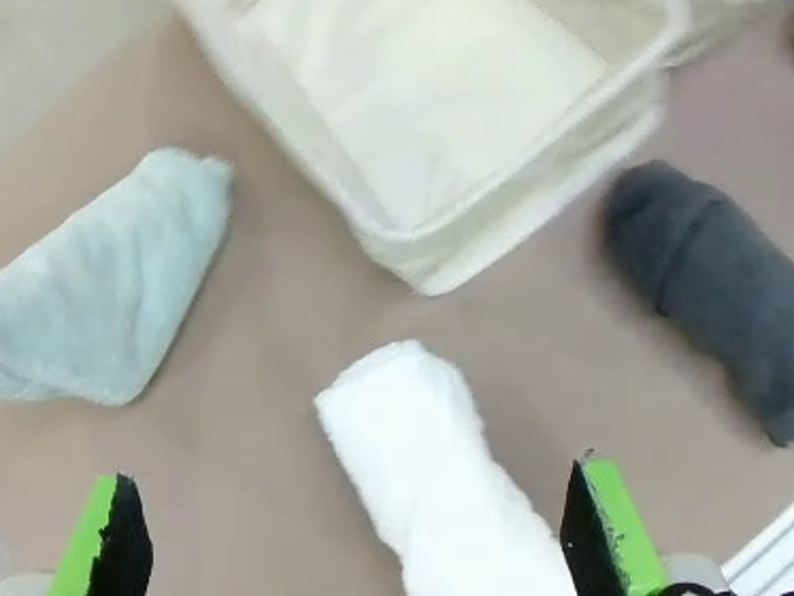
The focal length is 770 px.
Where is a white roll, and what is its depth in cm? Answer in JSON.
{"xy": [486, 569], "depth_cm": 42.0}
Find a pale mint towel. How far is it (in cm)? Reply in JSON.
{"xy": [77, 322], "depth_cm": 45.0}
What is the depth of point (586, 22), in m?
0.490
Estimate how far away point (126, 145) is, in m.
0.585
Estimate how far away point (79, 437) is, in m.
0.561
